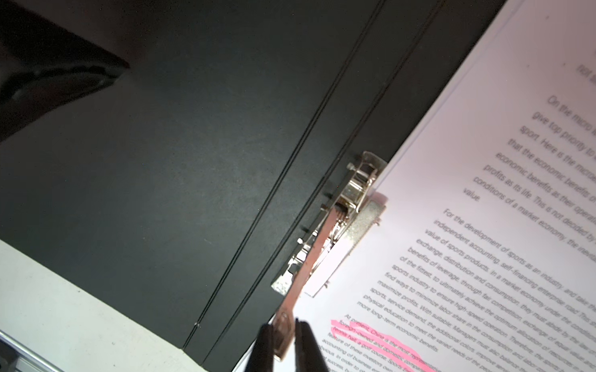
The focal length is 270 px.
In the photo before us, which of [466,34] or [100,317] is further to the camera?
[100,317]

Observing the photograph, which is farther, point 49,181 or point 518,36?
point 49,181

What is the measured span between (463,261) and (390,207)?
4.9cm

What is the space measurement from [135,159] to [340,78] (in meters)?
0.12

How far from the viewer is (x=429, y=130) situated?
0.417ft

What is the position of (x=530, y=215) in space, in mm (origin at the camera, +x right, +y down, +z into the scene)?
(111, 14, 136)

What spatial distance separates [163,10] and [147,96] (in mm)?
40

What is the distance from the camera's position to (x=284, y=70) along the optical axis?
0.410ft

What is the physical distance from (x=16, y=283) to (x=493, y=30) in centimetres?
35.9

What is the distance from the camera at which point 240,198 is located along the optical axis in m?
0.15

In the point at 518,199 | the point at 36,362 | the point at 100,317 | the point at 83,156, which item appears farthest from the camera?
the point at 36,362

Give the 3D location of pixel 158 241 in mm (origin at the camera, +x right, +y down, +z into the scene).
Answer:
(-93, 34, 173)

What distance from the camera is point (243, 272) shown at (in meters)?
0.17

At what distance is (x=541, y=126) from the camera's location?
0.12 meters

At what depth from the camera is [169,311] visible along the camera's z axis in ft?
0.65

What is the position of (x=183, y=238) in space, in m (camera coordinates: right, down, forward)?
(-0.074, 0.032, 0.169)

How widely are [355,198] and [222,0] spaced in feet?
0.35

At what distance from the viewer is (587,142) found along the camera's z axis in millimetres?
121

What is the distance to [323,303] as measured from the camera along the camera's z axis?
0.17 meters

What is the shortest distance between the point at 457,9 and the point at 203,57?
110 mm

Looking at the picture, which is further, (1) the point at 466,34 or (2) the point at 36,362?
(2) the point at 36,362

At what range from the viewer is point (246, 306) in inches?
7.24

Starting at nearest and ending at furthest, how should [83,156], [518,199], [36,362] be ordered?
[518,199] < [83,156] < [36,362]
